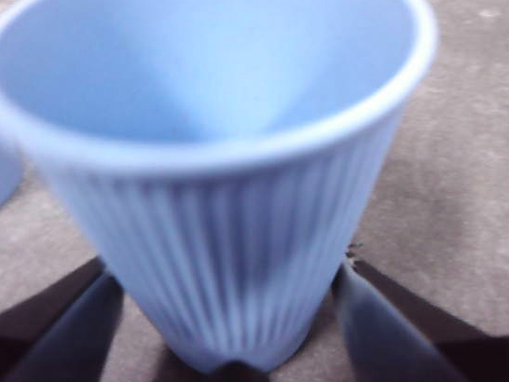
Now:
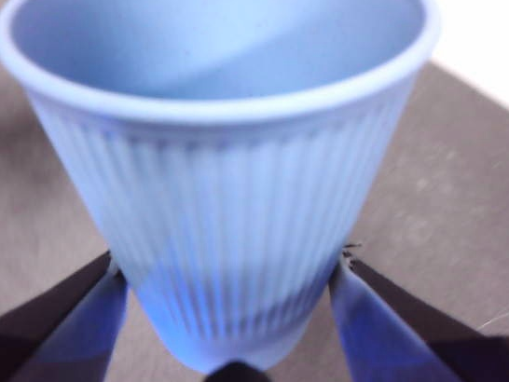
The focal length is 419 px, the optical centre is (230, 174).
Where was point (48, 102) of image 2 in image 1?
moved
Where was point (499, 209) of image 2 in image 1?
out of view
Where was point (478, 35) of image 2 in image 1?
out of view
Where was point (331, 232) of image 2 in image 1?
moved
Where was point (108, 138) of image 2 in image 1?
moved
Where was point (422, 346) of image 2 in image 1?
on the gripper
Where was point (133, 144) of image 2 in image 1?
moved
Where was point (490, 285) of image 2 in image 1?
out of view
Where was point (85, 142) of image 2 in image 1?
moved
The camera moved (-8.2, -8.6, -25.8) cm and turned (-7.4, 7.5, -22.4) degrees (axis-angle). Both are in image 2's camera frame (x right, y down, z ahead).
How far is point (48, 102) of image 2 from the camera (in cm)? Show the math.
Same point in image 1: it moved, so can't triangulate
Estimated depth ≈ 6.0 cm
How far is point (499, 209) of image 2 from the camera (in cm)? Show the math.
Same point in image 1: out of view, so can't triangulate
Estimated depth ≈ 54.7 cm
